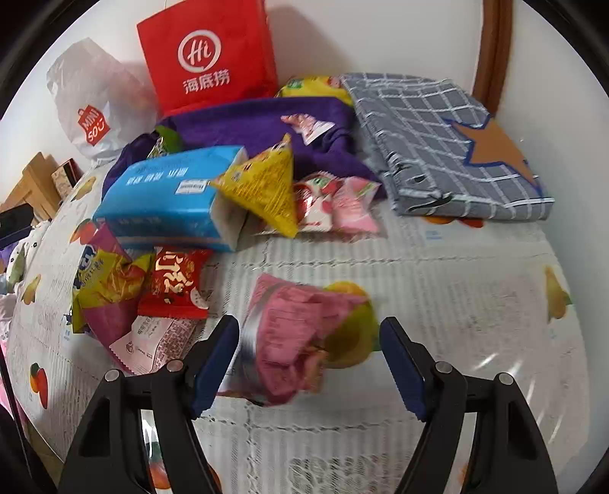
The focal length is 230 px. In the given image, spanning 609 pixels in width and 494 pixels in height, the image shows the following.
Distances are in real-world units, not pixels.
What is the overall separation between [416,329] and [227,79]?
44.2 centimetres

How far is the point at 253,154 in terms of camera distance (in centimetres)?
27.0

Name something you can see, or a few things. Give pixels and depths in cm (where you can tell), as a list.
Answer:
- grey checked cloth (438, 141): 25.0 cm
- tablecloth (476, 289): 15.9 cm
- pink snack packet (289, 338)

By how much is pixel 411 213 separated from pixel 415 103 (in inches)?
10.17

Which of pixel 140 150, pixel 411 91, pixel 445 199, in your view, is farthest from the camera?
pixel 411 91

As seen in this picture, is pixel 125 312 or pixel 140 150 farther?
pixel 140 150

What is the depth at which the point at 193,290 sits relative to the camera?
5.94 inches

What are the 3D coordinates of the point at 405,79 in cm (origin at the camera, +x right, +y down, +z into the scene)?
(18.0, -33.6, 31.7)

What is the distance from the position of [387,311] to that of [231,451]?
5.66 inches

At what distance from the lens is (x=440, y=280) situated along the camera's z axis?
0.167 m

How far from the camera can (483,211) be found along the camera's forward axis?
0.186 m

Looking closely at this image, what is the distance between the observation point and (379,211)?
212 millimetres

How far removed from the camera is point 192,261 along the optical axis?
0.524 feet

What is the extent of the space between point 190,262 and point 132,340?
0.247 feet

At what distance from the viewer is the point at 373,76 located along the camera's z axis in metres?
0.326

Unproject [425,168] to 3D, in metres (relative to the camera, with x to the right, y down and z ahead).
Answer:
(0.111, -0.085, 0.192)

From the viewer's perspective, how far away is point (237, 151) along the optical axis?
18.2cm

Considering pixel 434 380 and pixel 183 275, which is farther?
pixel 183 275
